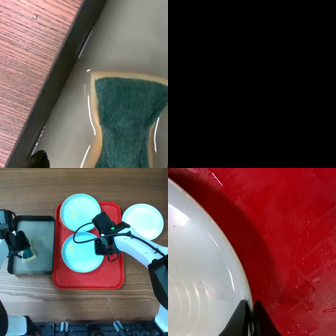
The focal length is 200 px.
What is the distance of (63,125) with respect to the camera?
159 mm

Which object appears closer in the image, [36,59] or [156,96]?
[156,96]

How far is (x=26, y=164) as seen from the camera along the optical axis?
8.0cm

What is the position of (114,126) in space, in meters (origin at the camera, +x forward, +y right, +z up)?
(0.127, 0.019, -0.027)

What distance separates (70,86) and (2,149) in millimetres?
76

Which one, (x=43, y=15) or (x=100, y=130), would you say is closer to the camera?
(x=100, y=130)

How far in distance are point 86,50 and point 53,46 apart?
26 millimetres

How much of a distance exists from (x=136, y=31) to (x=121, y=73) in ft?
0.108

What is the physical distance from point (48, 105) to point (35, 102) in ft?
0.065

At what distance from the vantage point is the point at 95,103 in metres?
0.132

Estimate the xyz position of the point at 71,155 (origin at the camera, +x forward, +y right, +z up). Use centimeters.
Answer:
(16.2, -1.0, -5.7)

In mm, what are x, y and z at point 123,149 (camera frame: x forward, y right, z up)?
(127, 26, -43)

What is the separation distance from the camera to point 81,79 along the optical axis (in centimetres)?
15.4

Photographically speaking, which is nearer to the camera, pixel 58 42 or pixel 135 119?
pixel 135 119

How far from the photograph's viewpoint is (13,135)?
0.546 ft

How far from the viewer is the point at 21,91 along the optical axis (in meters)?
0.162

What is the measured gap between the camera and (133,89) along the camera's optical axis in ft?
0.408

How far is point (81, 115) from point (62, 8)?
0.081 metres

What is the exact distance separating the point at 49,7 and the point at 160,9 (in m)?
0.081

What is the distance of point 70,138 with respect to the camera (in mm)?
160

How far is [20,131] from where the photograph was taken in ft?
0.543
